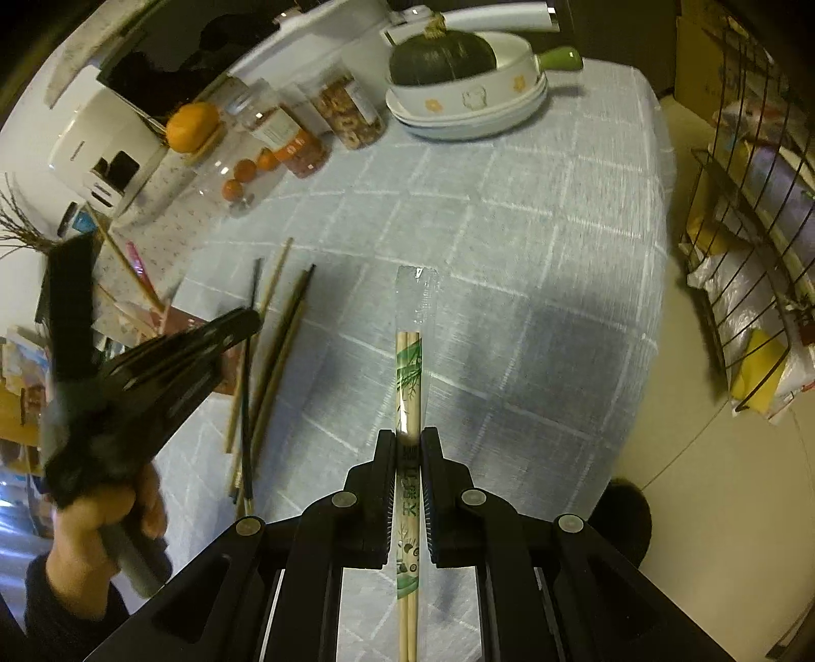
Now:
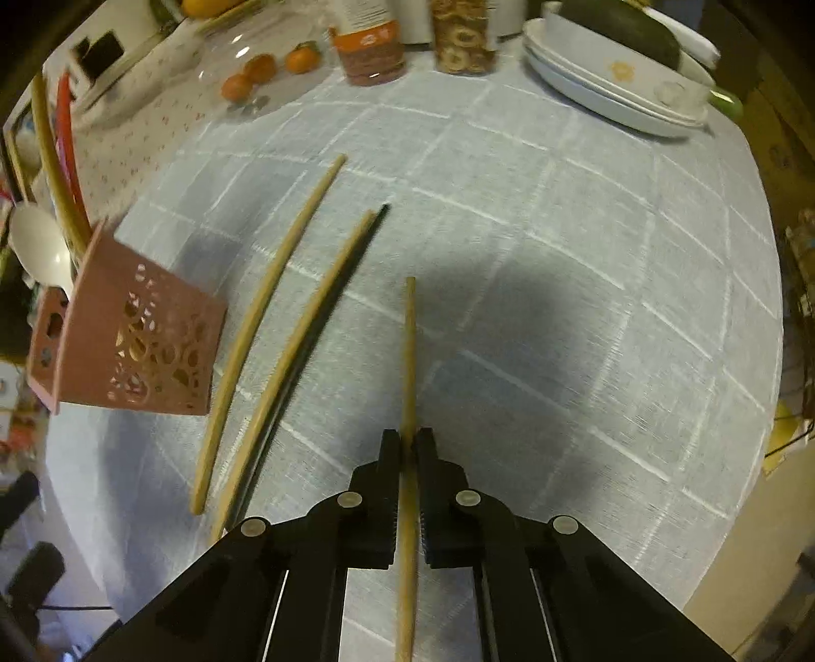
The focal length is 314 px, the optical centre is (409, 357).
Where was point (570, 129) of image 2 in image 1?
[419, 166]
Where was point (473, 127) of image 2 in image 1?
[357, 194]
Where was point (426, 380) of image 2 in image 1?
[325, 352]
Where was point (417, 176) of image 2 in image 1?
[325, 241]
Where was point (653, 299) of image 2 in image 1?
[461, 269]
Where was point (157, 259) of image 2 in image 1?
[202, 317]
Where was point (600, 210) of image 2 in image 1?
[427, 222]
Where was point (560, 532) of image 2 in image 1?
on the gripper
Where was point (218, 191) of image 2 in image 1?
[232, 270]
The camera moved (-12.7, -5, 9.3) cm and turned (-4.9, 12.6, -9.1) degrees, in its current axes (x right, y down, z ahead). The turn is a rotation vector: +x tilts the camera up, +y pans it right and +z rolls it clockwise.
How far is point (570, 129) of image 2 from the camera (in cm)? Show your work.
Match in image 1: (419, 166)
Lens distortion: too large to triangulate
Depth ≈ 15.4 cm
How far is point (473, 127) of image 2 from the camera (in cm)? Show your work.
Match in image 1: (357, 194)
Lens distortion: too large to triangulate
Depth ≈ 16.4 cm
